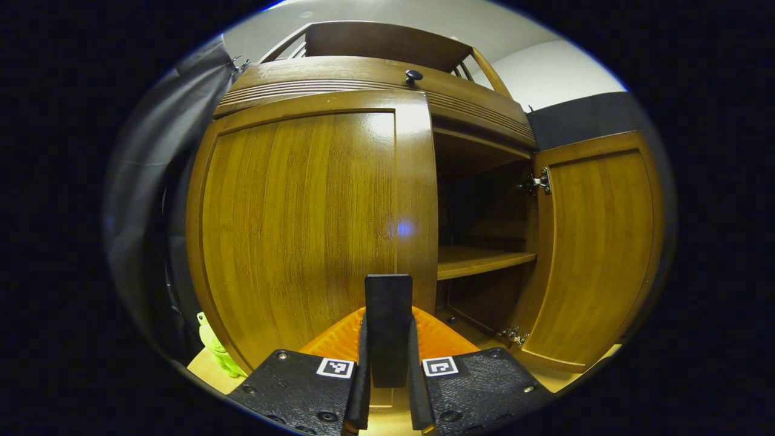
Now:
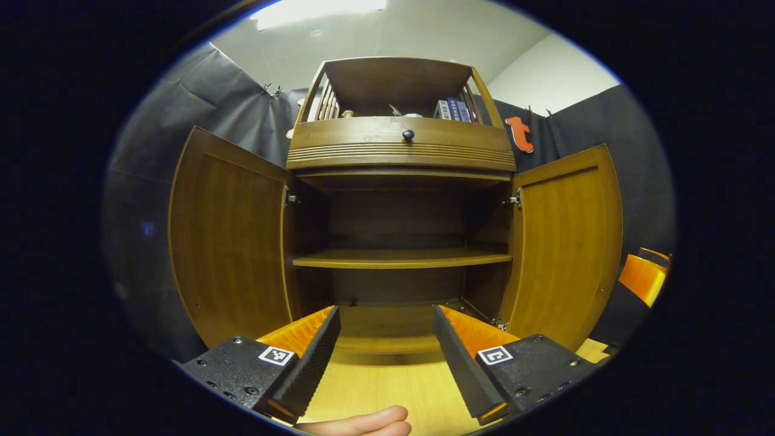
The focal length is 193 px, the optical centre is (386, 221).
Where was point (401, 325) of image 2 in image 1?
hidden
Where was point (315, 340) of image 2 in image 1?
on the gripper
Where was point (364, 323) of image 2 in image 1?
hidden
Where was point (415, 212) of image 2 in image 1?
hidden
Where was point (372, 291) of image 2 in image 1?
hidden
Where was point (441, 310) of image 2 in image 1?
moved
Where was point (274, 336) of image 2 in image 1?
on the gripper
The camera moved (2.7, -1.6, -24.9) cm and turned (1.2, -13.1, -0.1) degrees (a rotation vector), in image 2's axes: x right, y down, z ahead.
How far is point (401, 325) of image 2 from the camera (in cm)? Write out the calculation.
In image 1: hidden, so can't triangulate
Depth by eye ≈ 58.1 cm
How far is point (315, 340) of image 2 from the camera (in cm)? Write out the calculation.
In image 1: it moves with the camera, so can't triangulate
Depth by eye ≈ 8.8 cm
